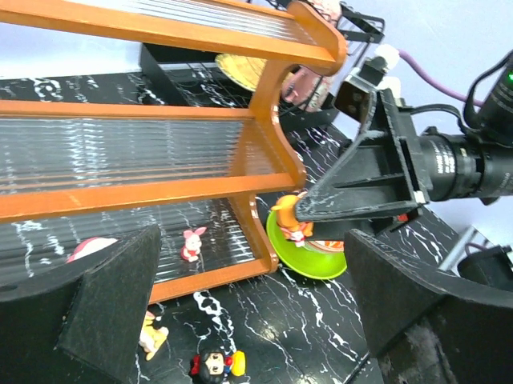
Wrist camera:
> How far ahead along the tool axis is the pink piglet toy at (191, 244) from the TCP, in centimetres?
12.2 centimetres.
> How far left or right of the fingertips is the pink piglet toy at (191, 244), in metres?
Left 0.081 metres.
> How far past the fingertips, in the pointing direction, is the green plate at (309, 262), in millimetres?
155 millimetres.
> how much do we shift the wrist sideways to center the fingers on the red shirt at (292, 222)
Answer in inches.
Right 1.1 inches.
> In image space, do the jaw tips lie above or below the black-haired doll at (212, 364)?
Above.
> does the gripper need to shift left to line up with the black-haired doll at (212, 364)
Yes.
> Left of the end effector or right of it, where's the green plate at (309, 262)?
Right.
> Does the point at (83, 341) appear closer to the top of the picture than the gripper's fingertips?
No.
